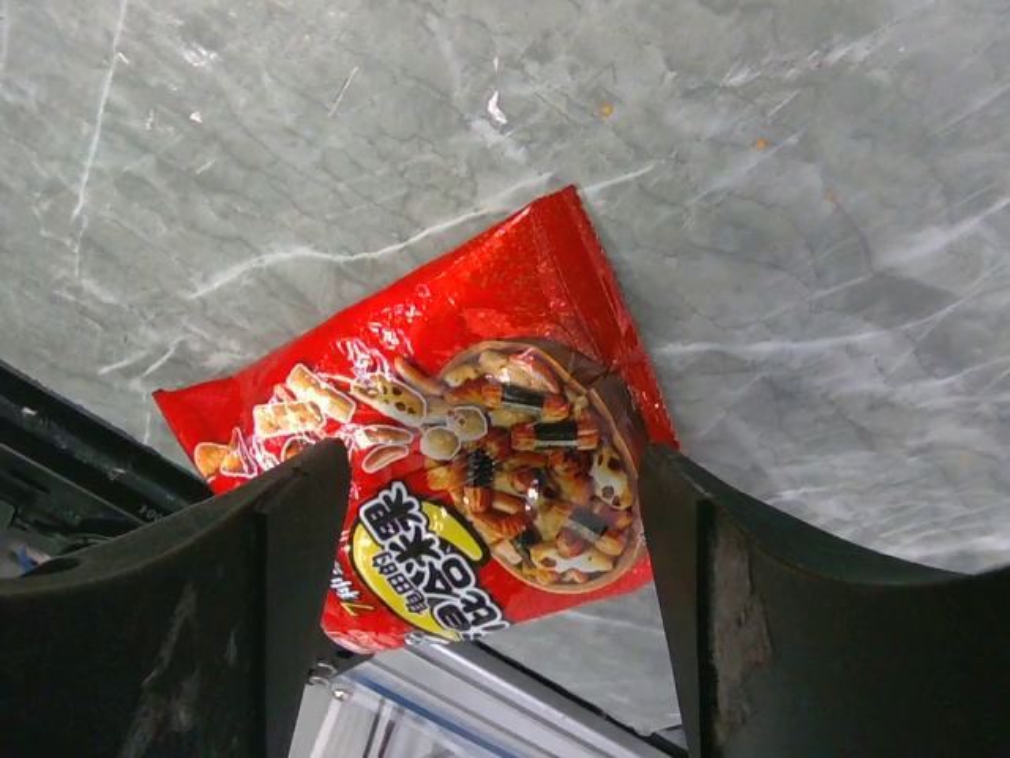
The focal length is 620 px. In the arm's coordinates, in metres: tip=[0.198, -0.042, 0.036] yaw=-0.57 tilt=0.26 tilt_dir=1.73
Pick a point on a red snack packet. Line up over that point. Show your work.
Red snack packet: pixel (490, 390)
Spot straight below the gripper: (510, 421)
Offset right in the image ≈ -0.006 m
Offset up in the image ≈ 0.007 m
Image right, in the arm's axes = (cos(yaw), sin(yaw)) = (cos(-0.57), sin(-0.57)) = (0.842, -0.540)
Image up, in the arm's axes = (-sin(yaw), cos(yaw)) = (0.540, 0.842)
Move = offset right · image right + offset up · image up = -0.006 · (0.842, -0.540) + 0.007 · (0.540, 0.842) = (-0.001, 0.009) m
New position = tip + move = (0.198, -0.042) + (-0.001, 0.009) = (0.197, -0.033) m
Distance to move = √((-0.001)² + 0.009²) = 0.009 m
Already lined up (within 0.02 m)? 0.009 < 0.02, so yes
